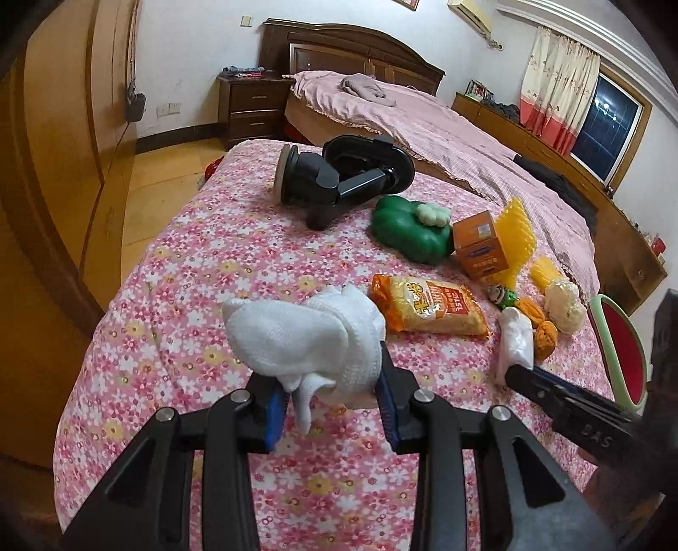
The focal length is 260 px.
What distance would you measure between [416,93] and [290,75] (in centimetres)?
119.6

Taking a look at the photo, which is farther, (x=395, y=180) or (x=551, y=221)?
(x=551, y=221)

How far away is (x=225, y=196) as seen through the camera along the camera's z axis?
0.243 meters

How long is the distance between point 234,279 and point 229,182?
0.147m

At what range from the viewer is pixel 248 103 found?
4.294 ft

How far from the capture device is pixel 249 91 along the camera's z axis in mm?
1246

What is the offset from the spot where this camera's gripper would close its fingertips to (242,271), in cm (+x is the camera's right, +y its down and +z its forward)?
(-7.0, -4.2, 5.5)

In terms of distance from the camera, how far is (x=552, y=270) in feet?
0.931

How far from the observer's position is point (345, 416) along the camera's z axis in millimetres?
137

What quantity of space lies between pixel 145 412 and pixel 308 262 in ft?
0.531

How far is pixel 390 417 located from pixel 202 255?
0.178m

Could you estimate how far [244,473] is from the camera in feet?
0.159

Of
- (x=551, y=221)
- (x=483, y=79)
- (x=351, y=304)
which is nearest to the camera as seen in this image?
(x=351, y=304)

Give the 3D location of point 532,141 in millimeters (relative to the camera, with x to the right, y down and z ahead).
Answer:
(2242, -1586, 2023)

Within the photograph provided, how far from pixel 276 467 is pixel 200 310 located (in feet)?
0.364

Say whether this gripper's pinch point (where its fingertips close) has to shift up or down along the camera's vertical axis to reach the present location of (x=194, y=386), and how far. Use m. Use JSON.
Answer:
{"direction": "down", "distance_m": 0.027}

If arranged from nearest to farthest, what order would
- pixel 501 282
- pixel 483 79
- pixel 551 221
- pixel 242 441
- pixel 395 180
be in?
pixel 242 441, pixel 501 282, pixel 395 180, pixel 551 221, pixel 483 79

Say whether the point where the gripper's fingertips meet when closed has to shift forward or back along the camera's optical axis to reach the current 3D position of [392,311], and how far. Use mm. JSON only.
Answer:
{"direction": "forward", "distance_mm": 43}

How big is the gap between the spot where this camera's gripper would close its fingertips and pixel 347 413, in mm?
44

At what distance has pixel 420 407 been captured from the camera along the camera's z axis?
0.072 m

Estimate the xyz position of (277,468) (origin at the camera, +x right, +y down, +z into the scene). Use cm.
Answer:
(-3.1, 9.9, 10.9)

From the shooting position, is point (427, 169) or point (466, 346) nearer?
point (466, 346)

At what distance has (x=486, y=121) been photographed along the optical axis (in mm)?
2389

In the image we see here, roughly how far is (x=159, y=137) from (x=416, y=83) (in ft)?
8.047

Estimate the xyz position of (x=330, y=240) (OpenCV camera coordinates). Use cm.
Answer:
(-0.5, -3.6, 23.3)

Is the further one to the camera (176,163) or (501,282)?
(176,163)

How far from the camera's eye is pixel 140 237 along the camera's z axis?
88.7cm
